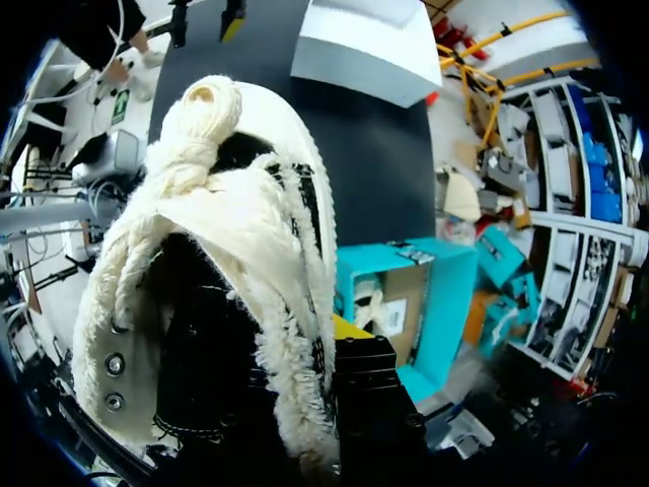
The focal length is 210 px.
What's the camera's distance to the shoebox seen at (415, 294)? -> Around 0.52 metres.
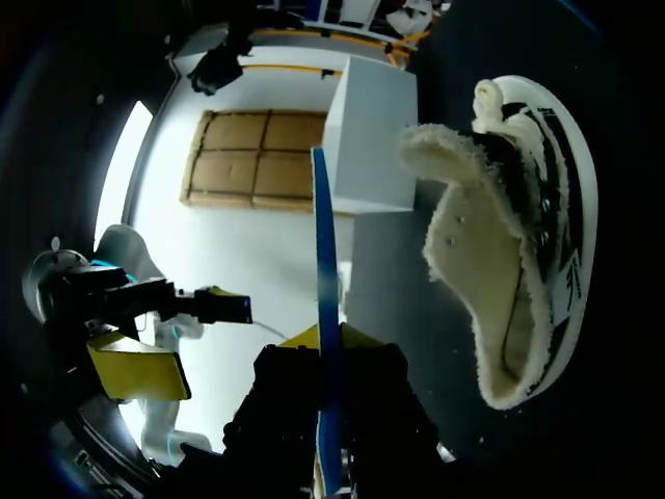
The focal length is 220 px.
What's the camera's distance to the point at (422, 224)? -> Around 0.33 metres.
